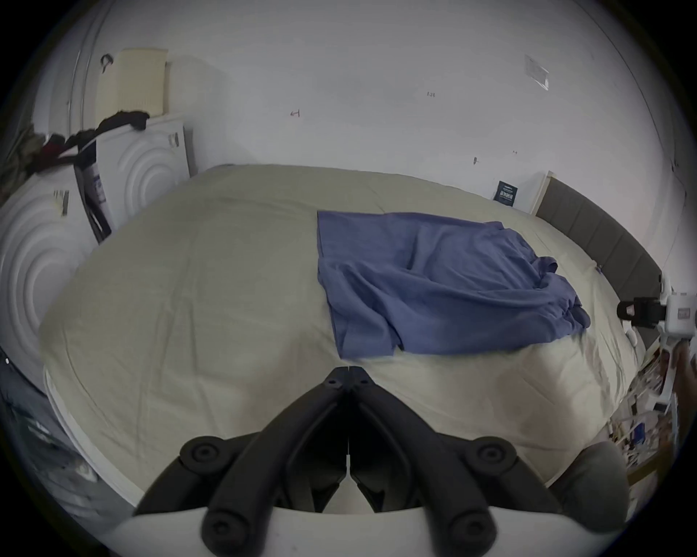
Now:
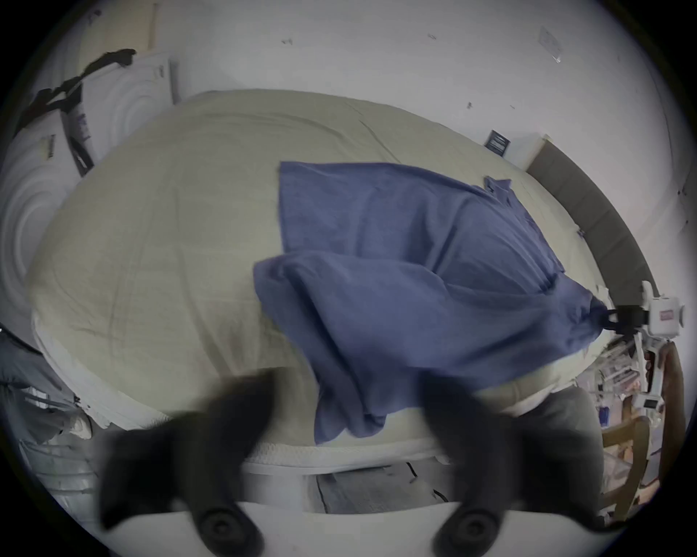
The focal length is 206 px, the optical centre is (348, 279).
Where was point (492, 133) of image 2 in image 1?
[500, 184]
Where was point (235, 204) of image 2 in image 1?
[220, 320]
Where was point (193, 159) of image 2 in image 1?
[185, 246]
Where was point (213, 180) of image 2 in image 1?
[200, 280]
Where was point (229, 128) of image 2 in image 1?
[226, 205]
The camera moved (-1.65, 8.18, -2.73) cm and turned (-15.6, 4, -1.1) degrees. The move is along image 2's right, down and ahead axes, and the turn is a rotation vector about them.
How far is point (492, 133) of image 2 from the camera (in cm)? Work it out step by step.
In image 1: (500, 184)
Lens distortion: too large to triangulate
Depth by eye ≈ 84.5 cm
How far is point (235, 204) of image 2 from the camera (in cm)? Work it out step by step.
In image 1: (220, 320)
Lens distortion: too large to triangulate
Depth by eye ≈ 21.9 cm
